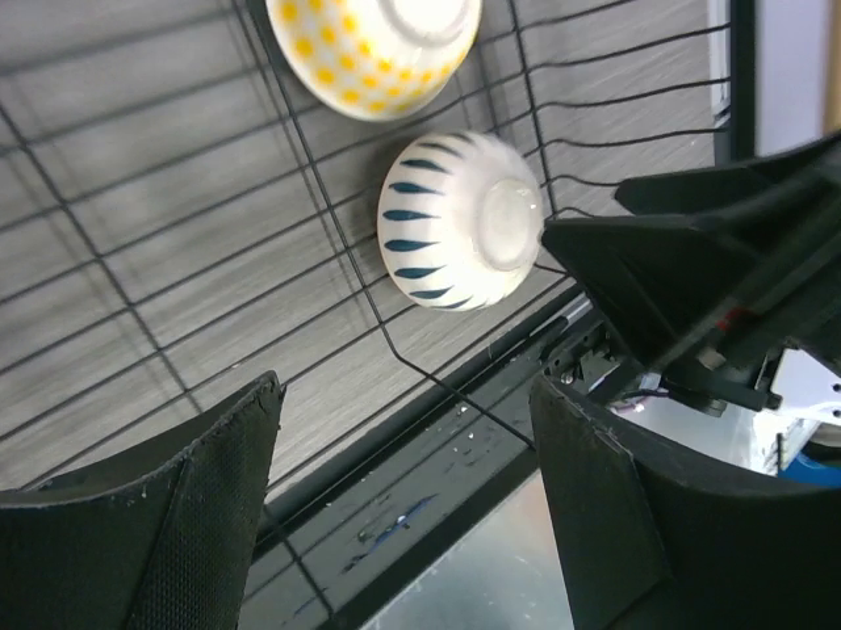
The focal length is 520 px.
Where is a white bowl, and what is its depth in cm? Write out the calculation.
Pixel: (460, 215)
Edges: (459, 133), (459, 310)
Span in pixels = 310 - 133 = 177 px
True span ≈ 10.1 cm
Distance = focal length * true span / span in pixels = 520 * 10.1 / 177 = 29.7 cm
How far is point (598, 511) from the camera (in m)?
0.097
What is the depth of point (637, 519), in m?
0.080
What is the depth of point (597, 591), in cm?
9.8
